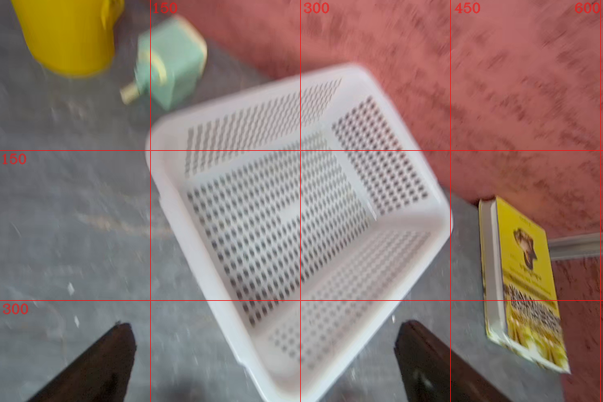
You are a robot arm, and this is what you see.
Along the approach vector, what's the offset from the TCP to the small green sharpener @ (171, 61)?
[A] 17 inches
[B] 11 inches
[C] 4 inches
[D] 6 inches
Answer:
B
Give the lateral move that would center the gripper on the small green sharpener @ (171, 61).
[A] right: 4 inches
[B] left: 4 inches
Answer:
B
